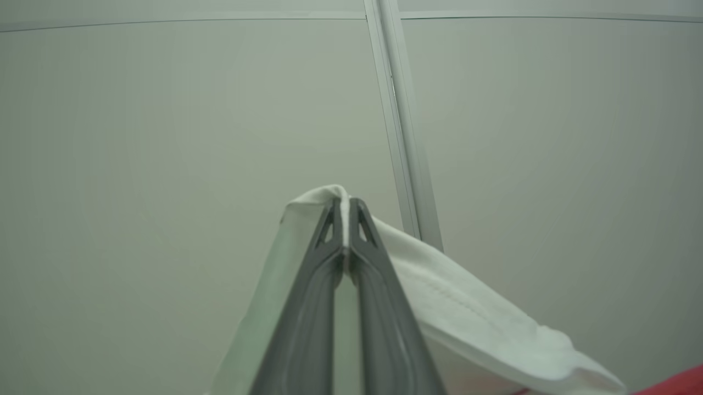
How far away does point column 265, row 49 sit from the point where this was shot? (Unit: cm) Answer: 54.5
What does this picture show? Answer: A gripper with two grey fingers is pinching a piece of white fabric in front of a plain, pale panelled surface.
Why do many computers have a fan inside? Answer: The fan moves air to keep the parts from overheating.
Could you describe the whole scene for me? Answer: Two grey gripper fingers reach up from the bottom of the view and hold a white cloth that drapes down on both sides. Behind them are plain, pale greenish-grey panels divided by light-coloured strips. A bit of something red shows in the lower right corner.
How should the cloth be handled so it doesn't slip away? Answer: Keep a firm, steady pinch on it.
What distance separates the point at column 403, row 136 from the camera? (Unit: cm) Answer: 56.1
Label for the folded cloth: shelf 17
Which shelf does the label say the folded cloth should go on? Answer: Shelf 17
